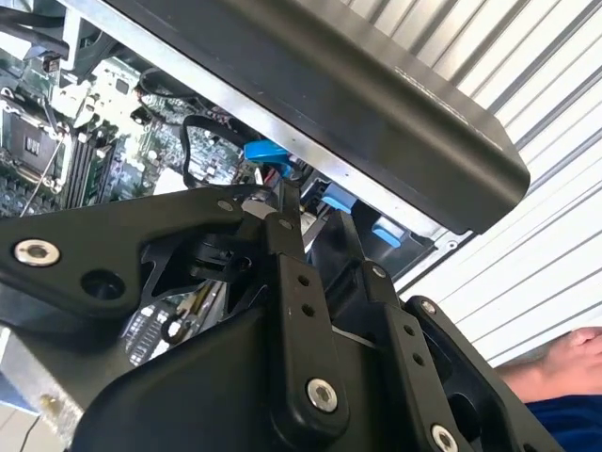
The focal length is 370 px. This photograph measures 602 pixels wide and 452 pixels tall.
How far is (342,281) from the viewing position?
126 millimetres

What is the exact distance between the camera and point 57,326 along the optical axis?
0.214 feet

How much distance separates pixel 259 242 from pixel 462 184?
0.098 m

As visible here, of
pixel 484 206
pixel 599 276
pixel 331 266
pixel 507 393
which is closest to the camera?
pixel 507 393

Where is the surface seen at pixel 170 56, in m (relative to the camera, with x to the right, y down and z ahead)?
(-0.053, -0.068, 0.151)

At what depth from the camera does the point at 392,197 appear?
0.557 ft

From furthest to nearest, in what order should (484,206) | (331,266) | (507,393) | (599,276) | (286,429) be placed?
(599,276) → (484,206) → (331,266) → (507,393) → (286,429)

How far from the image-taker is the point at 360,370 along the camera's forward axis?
0.274 ft

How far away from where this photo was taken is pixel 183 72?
0.154m

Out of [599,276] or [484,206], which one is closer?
[484,206]

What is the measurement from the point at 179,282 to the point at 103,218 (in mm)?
29

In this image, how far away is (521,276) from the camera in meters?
0.377

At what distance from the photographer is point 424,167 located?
158mm

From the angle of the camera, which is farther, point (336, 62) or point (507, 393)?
point (336, 62)

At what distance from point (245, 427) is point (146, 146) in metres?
0.350

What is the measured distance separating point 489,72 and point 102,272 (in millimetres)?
298

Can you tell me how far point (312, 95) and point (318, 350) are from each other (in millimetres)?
107

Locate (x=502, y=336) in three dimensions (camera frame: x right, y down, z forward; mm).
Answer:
(239, 132, 434)

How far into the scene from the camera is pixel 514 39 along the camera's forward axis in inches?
10.18

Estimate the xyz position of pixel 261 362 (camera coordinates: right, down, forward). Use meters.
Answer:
(-0.008, 0.028, 0.075)

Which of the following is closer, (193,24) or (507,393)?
(507,393)

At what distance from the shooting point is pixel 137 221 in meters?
0.087

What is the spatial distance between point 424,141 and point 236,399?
0.126 metres
